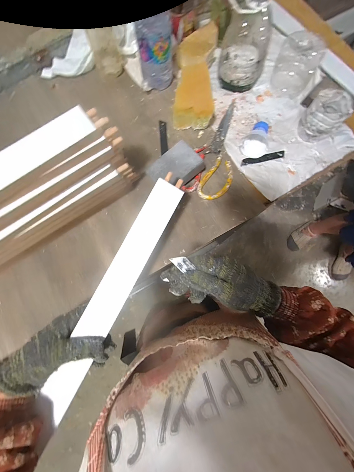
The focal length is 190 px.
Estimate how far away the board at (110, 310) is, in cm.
29.1
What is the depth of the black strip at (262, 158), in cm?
42.8
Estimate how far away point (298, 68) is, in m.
0.392
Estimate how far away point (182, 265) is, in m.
0.243
